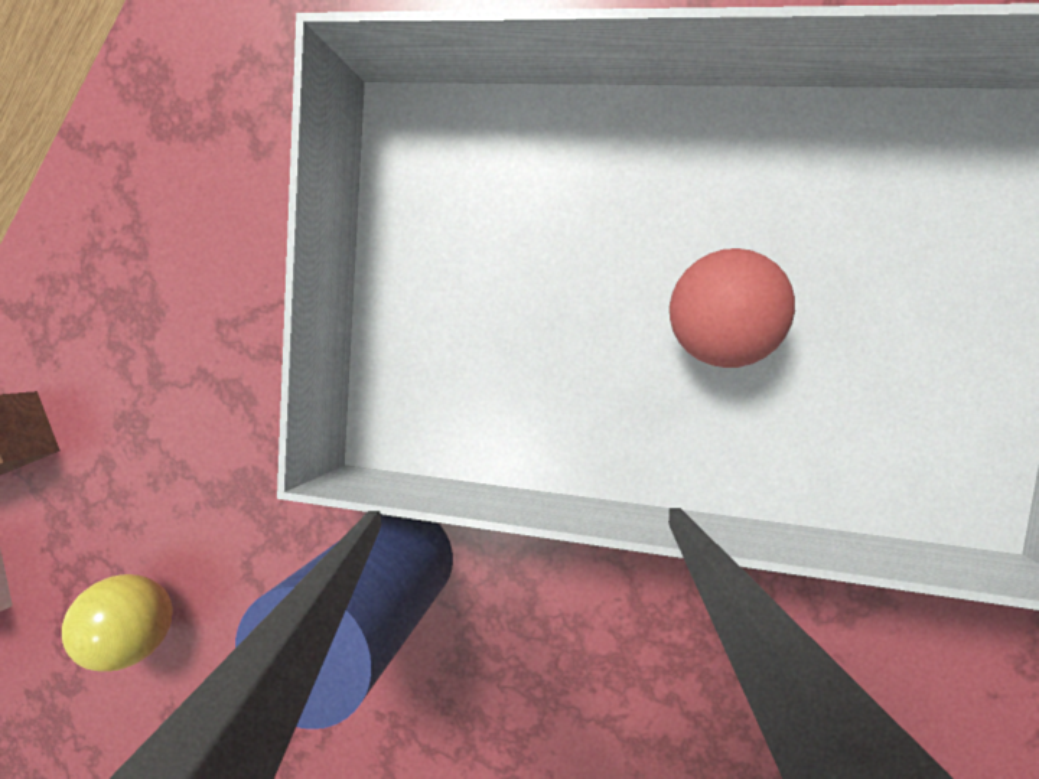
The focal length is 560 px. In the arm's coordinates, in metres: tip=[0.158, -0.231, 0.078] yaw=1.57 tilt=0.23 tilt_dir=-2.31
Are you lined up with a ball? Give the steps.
Ball: at (732, 307)
Going straight down, the gripper lands at: (553, 464)
Gap right in the image ~ 0.060 m
Gap up in the image ~ 0.059 m
Image right, in the arm's axes = (cos(yaw), sin(yaw)) = (cos(1.57), sin(1.57)) = (0.001, 1.000)
Image up, in the arm's axes = (-sin(yaw), cos(yaw)) = (-1.000, 0.001)
Move = gap right * image right + gap up * image up = 0.060 * (0.001, 1.000) + 0.059 * (-1.000, 0.001) = (-0.059, 0.060) m
New position = tip + move = (0.158, -0.231) + (-0.059, 0.060) = (0.099, -0.171) m
Distance to move = sqrt((-0.059)**2 + 0.060**2) = 0.084 m
Lined up (within 0.02 m)? 0.084 >= 0.02, so no
